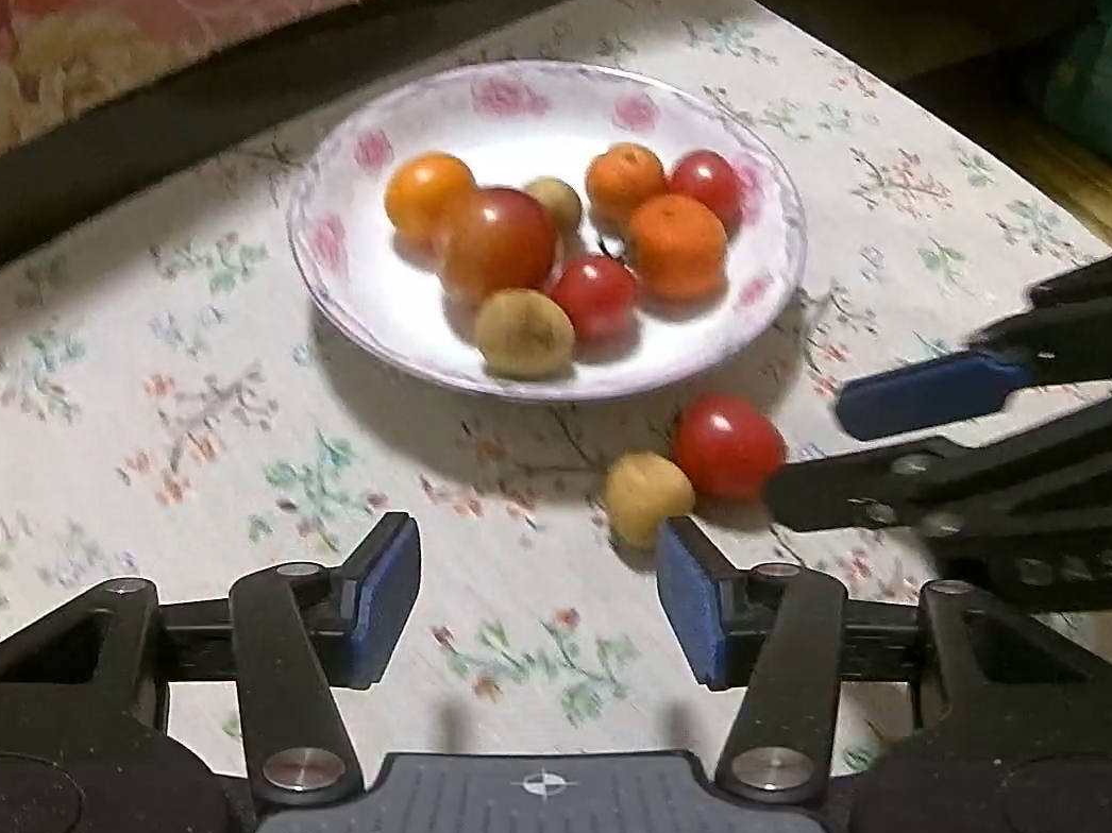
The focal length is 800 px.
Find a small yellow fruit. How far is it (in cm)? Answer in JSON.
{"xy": [649, 492], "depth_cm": 21.3}
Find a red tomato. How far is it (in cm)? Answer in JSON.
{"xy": [731, 448], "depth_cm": 21.9}
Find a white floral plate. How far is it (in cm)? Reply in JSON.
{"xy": [519, 122], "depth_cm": 33.1}
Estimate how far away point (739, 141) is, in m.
0.301
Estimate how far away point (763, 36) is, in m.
0.424
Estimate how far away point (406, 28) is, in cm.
34.3
